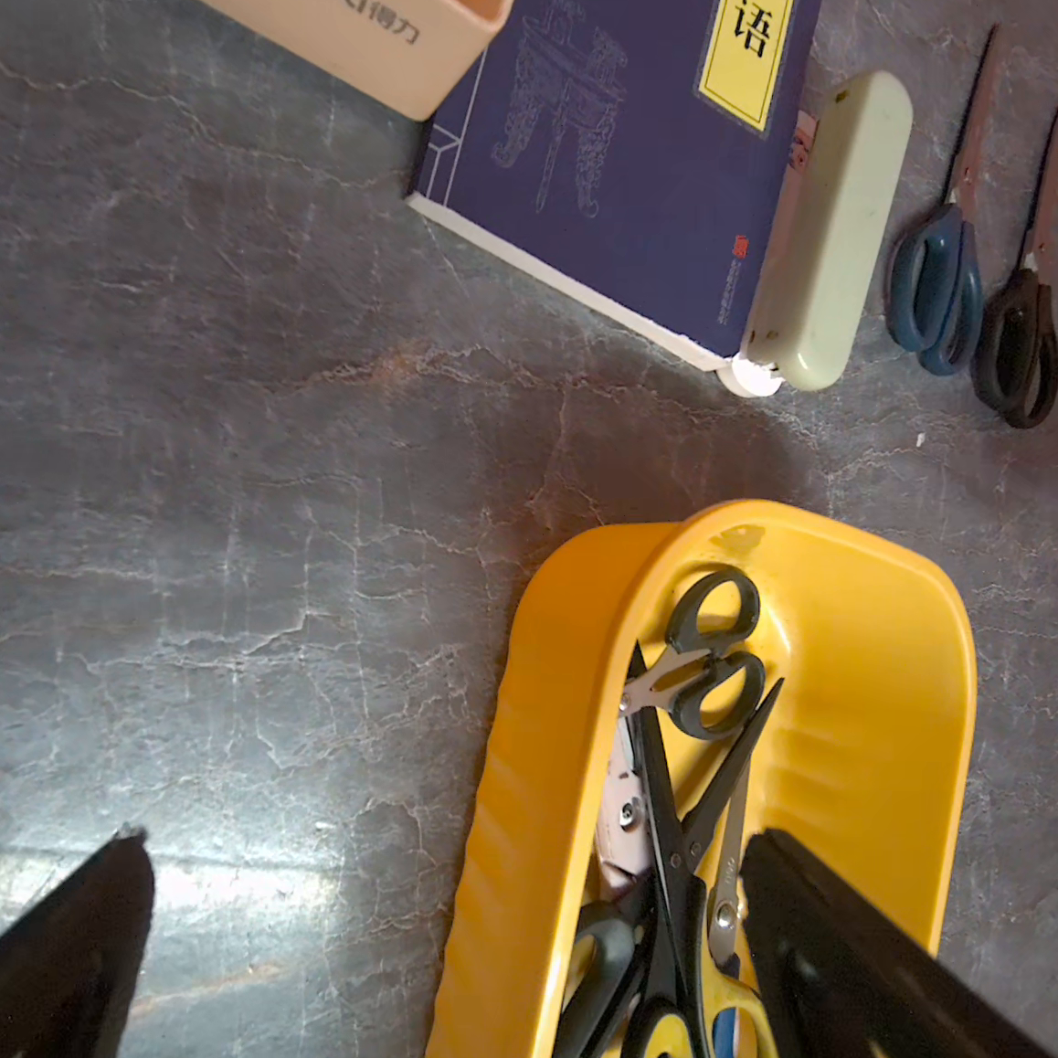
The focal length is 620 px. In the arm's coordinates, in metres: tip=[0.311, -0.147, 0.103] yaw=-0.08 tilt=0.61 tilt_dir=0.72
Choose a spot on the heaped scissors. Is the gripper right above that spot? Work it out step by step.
Heaped scissors: at (937, 281)
Where the gripper would land: (306, 687)
Gap right in the picture ≈ 0.294 m
Gap up in the picture ≈ 0.143 m
Picture right, in the arm's axes = (cos(yaw), sin(yaw)) = (cos(-0.08), sin(-0.08)) = (0.997, -0.080)
Picture up, in the arm's axes = (-sin(yaw), cos(yaw)) = (0.080, 0.997)
Move = gap right × picture right + gap up × picture up = 0.294 × (0.997, -0.080) + 0.143 × (0.080, 0.997) = (0.305, 0.119) m
New position = tip + move = (0.311, -0.147) + (0.305, 0.119) = (0.616, -0.028) m
Distance to move = √(0.305² + 0.119²) = 0.327 m
Lined up (within 0.02 m)? 0.327 ≥ 0.02, so no
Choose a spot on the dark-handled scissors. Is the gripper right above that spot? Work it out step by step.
Dark-handled scissors: at (700, 662)
Where the gripper would land: (306, 687)
Gap right in the picture ≈ 0.147 m
Gap up in the picture ≈ -0.009 m (measured in the arm's xy plane; from this camera angle, the point appears above the landing spot)
Picture right, in the arm's axes = (cos(yaw), sin(yaw)) = (cos(-0.08), sin(-0.08)) = (0.997, -0.080)
Picture up, in the arm's axes = (-sin(yaw), cos(yaw)) = (0.080, 0.997)
Move = gap right × picture right + gap up × picture up = 0.147 × (0.997, -0.080) + (-0.009) × (0.080, 0.997) = (0.146, -0.021) m
New position = tip + move = (0.311, -0.147) + (0.146, -0.021) = (0.457, -0.168) m
Distance to move = √(0.146² + (-0.021)²) = 0.148 m
Lined up (within 0.02 m)? 0.148 ≥ 0.02, so no
